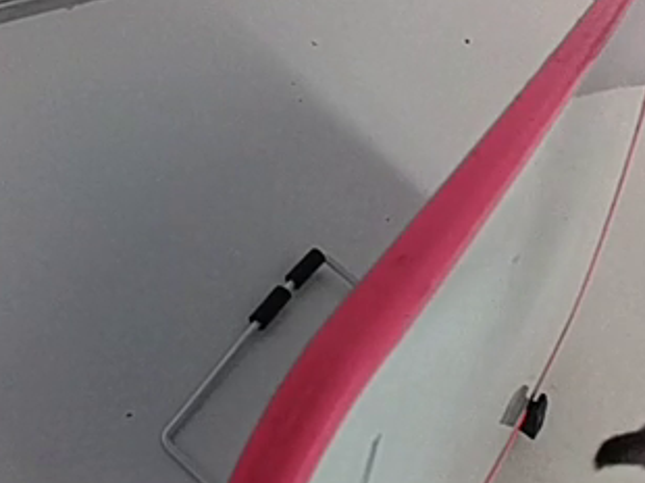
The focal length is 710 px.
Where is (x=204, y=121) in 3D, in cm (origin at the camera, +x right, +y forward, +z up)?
(-7.7, 46.0, 8.0)

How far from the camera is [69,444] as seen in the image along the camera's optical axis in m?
0.310

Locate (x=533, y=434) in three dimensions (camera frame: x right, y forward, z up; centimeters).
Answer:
(13.1, 41.1, -11.5)

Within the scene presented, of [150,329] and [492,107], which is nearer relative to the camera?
[150,329]

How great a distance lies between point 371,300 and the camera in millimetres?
72

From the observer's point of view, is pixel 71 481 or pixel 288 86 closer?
pixel 71 481

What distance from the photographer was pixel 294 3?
0.578 meters

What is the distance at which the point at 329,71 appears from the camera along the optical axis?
53.9 centimetres

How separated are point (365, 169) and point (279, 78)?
0.314 ft

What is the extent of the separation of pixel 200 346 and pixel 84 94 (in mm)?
190

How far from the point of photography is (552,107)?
0.344ft

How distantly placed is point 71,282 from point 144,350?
5.5cm

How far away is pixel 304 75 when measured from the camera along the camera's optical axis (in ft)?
1.720

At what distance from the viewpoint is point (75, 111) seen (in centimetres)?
42.6

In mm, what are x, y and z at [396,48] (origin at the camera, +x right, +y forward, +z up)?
(64, 590, 164)

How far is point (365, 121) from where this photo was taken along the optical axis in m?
0.519

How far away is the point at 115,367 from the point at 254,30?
305mm

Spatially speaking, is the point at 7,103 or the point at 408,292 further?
the point at 7,103

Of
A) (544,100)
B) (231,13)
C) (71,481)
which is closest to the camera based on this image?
(544,100)

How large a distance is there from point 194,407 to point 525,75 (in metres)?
0.464

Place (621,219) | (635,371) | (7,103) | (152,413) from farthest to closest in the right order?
1. (621,219)
2. (635,371)
3. (7,103)
4. (152,413)

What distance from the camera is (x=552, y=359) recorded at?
447 mm

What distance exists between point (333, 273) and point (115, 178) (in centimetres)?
14.3
